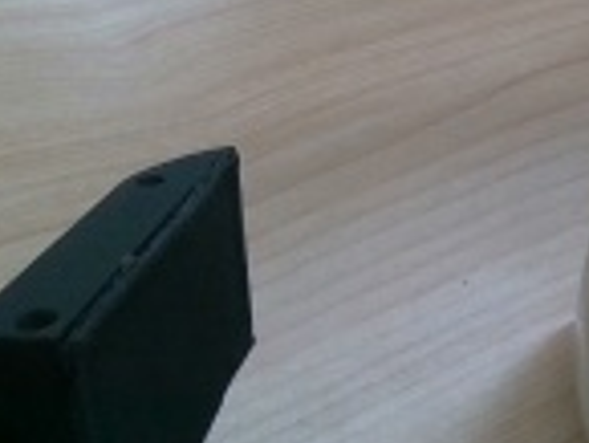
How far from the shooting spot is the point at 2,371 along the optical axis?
0.225ft

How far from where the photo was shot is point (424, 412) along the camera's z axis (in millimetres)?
206

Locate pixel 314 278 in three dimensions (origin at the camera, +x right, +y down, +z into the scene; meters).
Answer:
(0.006, 0.014, 0.223)

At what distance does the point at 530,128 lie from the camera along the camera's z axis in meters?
0.257

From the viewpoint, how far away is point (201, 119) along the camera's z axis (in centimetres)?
24.8

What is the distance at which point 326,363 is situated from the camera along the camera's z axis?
0.693 feet

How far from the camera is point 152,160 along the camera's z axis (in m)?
0.240

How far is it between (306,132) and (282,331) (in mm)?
61

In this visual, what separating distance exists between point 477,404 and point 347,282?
44 millimetres

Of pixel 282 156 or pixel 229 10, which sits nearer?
pixel 282 156

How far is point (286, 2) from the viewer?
0.908ft

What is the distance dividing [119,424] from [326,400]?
5.41 inches

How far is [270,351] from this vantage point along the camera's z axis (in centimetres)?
21.2

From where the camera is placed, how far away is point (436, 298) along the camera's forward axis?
0.729 feet

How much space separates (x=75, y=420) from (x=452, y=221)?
177 mm

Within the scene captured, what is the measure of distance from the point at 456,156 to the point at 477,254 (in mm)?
33

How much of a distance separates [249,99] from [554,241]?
0.093 m

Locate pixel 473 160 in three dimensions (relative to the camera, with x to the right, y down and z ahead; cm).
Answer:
(5.1, -1.7, 24.8)

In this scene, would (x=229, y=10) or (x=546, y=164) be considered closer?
(x=546, y=164)

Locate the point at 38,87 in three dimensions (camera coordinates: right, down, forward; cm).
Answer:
(-6.4, -3.6, 24.9)
